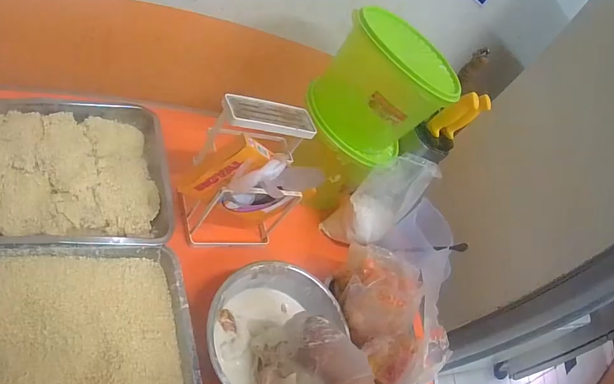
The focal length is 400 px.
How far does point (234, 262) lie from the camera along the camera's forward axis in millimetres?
658

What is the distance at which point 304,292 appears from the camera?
626 mm

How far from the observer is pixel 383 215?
0.752 meters

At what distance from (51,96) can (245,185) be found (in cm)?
37.5

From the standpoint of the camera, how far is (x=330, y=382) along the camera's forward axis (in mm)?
426

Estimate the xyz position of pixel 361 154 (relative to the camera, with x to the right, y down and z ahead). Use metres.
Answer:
(0.096, -0.065, 0.685)

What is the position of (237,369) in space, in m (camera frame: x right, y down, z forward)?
(-0.088, 0.247, 0.508)

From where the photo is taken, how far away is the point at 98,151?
1.868 ft

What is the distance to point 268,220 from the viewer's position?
69.5cm

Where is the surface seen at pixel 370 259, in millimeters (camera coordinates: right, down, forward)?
(107, 106, 641)

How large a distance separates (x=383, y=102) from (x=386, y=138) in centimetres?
10.4

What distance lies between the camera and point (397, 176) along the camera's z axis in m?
0.694

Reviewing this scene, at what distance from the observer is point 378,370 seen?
1.799ft

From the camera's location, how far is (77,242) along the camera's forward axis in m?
0.455
